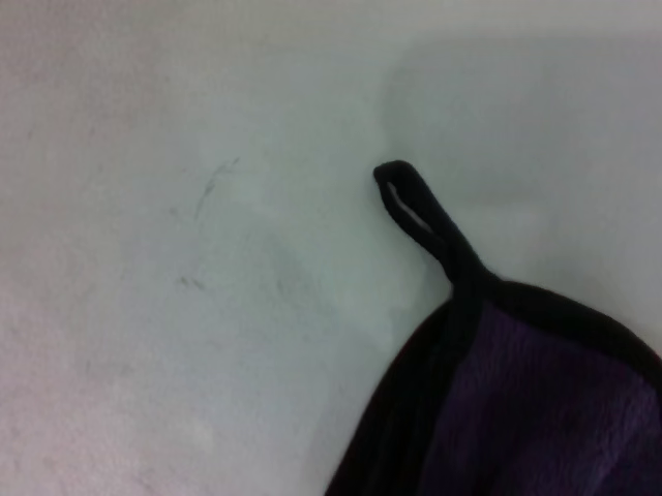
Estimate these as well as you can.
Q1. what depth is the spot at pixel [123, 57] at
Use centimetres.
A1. 17.1 centimeters

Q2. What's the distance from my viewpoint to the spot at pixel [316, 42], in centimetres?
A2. 17.8 centimeters

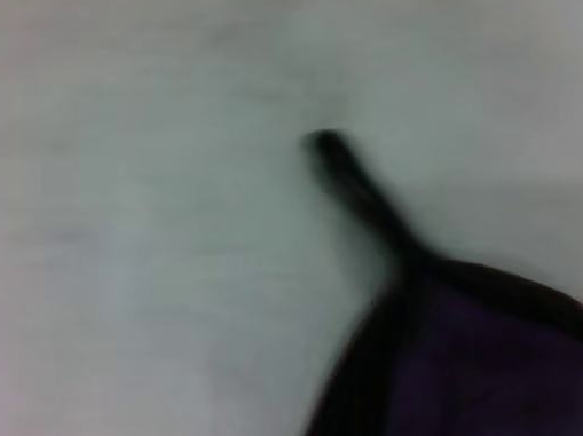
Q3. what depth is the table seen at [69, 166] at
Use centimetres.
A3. 17.5 centimeters

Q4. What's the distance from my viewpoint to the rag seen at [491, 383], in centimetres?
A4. 18.9 centimeters

